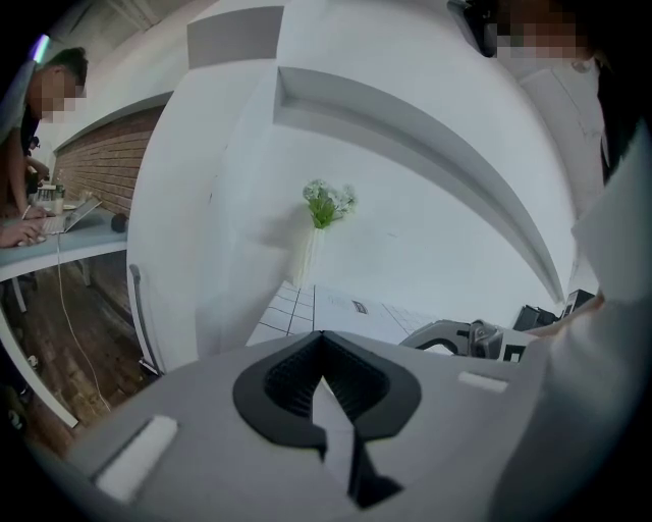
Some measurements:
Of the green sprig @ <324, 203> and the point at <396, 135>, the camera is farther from the point at <396, 135>.
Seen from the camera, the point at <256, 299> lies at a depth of 23 inches.
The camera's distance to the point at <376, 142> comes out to 20 inches.
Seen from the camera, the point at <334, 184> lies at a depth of 21 inches.
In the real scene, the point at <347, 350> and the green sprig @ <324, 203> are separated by 16 inches, point to point.
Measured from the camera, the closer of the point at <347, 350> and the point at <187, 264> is the point at <347, 350>.
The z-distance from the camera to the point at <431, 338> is 6 inches.
